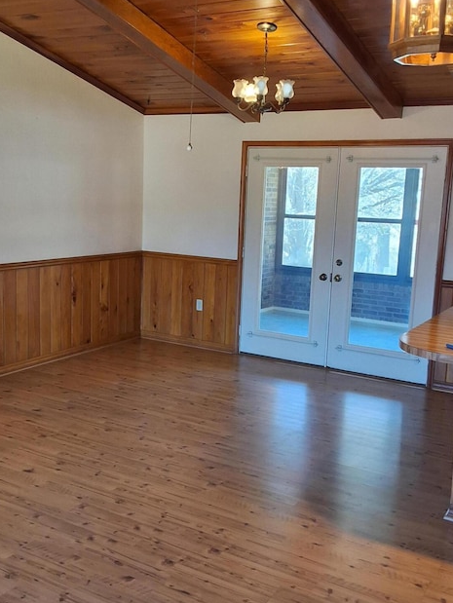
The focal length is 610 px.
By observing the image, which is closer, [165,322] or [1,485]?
[1,485]

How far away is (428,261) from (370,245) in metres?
0.49

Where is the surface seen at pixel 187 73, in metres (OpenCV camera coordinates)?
(-0.30, -1.74, 4.63)

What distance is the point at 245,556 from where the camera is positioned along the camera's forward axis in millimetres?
2639

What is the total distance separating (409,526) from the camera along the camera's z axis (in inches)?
116

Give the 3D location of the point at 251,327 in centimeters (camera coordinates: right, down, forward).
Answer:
(24, 25, 594)

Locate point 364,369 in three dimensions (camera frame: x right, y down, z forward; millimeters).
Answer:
(1220, 601, 5445)

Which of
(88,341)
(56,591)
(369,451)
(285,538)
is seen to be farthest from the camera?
(88,341)

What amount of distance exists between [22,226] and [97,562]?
3185 millimetres

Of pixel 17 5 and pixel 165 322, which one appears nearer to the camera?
pixel 17 5

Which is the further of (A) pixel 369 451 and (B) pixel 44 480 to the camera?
(A) pixel 369 451

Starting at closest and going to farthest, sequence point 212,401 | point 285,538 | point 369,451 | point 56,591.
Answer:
point 56,591 → point 285,538 → point 369,451 → point 212,401

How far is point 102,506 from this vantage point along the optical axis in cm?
299

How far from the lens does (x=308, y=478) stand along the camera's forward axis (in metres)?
3.40

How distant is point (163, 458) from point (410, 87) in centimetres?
331

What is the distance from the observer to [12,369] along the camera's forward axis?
5.07 meters

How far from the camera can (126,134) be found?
6003 mm

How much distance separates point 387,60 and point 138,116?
9.12 feet

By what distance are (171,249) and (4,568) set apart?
4177 mm

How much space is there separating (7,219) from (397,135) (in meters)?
3.26

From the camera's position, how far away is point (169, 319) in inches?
252

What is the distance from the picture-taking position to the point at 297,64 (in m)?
4.59

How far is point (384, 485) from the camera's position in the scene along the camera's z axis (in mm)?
3361
